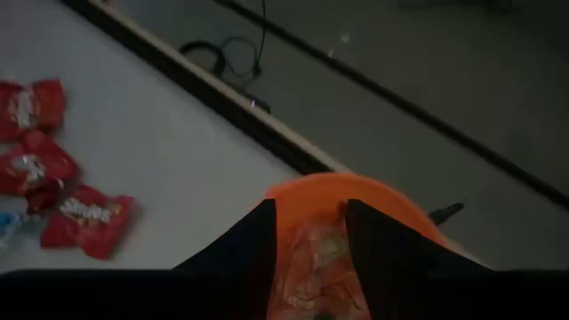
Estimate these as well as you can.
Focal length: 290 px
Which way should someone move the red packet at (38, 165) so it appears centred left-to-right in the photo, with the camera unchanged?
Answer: Right
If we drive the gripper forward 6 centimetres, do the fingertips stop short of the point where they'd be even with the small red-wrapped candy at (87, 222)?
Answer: Yes
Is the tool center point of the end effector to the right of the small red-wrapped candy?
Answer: Yes
